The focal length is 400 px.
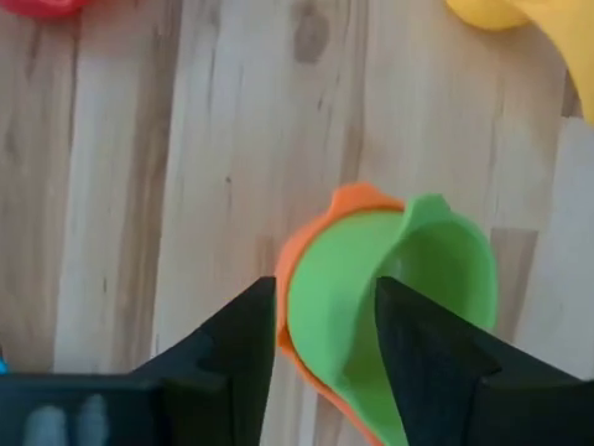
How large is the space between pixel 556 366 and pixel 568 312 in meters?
0.034

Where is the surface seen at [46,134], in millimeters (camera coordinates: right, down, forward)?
(-118, -42, 186)

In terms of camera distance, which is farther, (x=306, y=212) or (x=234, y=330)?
(x=306, y=212)

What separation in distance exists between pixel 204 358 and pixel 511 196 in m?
0.225

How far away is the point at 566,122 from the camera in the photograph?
240 millimetres

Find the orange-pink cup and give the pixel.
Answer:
(285,280)

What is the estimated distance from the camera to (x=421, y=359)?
3.02 inches

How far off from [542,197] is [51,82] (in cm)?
27.2

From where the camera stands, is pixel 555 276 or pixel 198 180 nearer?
pixel 198 180

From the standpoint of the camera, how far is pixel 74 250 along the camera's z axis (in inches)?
7.50

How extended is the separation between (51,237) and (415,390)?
0.179 metres

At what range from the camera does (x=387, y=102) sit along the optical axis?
21.8 cm

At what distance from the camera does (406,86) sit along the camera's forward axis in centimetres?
22.0

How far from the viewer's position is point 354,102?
8.45 inches

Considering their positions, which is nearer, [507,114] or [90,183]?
[90,183]

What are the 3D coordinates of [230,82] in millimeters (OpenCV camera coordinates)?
(-33, -71, 202)

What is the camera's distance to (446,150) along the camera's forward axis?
22.6 centimetres

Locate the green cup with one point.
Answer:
(441, 273)

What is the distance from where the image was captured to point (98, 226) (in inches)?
7.56
